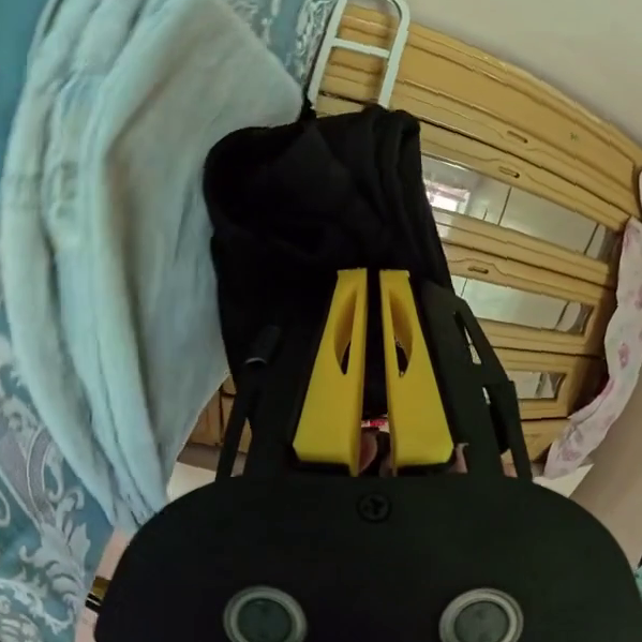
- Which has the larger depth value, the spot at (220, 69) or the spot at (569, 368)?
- The spot at (569, 368).
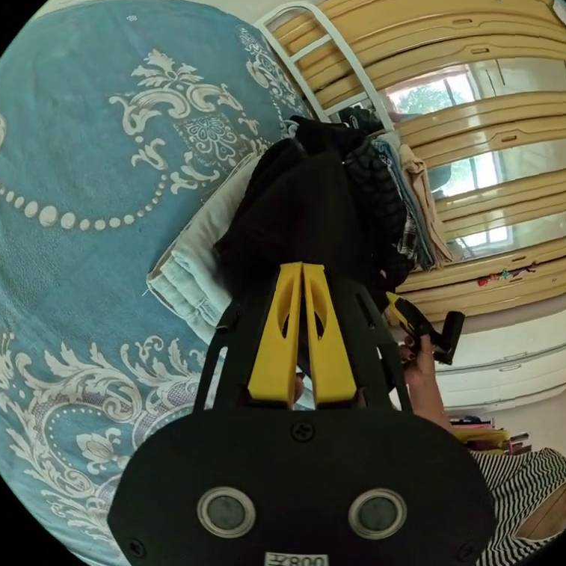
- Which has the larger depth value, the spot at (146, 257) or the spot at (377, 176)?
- The spot at (377, 176).
